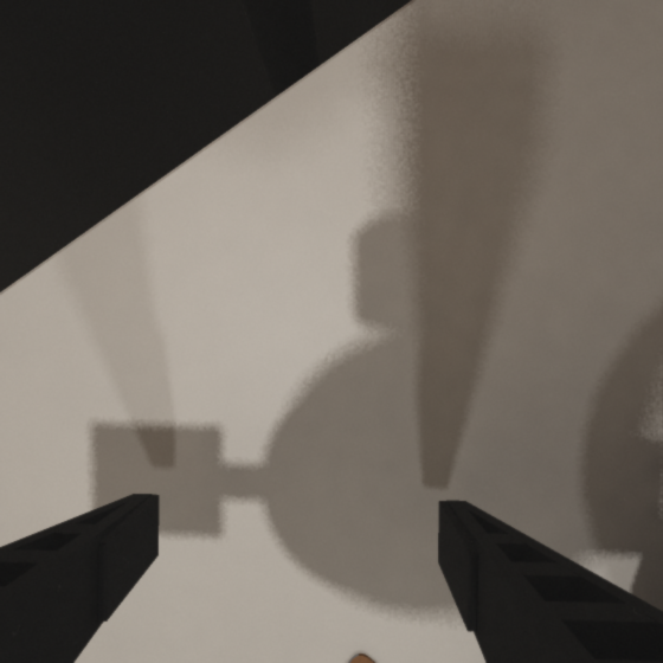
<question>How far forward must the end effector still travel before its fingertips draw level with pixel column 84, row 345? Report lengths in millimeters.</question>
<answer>~14 millimeters.</answer>
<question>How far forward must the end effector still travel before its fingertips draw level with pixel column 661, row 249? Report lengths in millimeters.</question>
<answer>~7 millimeters.</answer>
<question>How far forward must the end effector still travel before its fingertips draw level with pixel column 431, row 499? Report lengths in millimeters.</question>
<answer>~11 millimeters.</answer>
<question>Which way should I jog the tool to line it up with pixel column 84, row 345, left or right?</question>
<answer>Left.</answer>
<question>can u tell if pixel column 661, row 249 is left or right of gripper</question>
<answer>Right.</answer>
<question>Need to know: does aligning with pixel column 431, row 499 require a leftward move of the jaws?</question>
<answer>No.</answer>
